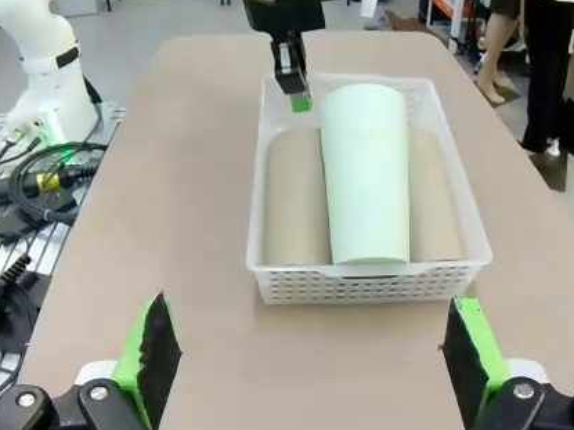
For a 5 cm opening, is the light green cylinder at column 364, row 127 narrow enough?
No.
